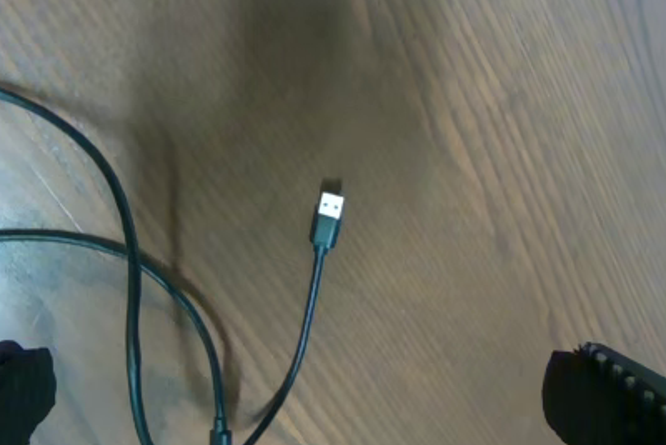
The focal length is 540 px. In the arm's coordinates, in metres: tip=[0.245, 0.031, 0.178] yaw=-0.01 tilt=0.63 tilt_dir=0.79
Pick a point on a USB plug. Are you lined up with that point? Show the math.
USB plug: pixel (332, 214)
Going straight down, the gripper lands at: (127, 245)
Error right in the image ≈ 0.107 m
Error up in the image ≈ 0.013 m
Image right, in the arm's axes = (cos(yaw), sin(yaw)) = (cos(-0.01), sin(-0.01)) = (1.000, -0.010)
Image up, in the arm's axes = (-sin(yaw), cos(yaw)) = (0.010, 1.000)
Move = error right × image right + error up × image up = 0.107 × (1.000, -0.010) + 0.013 × (0.010, 1.000) = (0.107, 0.012) m
New position = tip + move = (0.245, 0.031) + (0.107, 0.012) = (0.352, 0.043) m
Length of the move = √(0.107² + 0.012²) = 0.108 m
Lined up (within 0.02 m)? 0.108 ≥ 0.02, so no
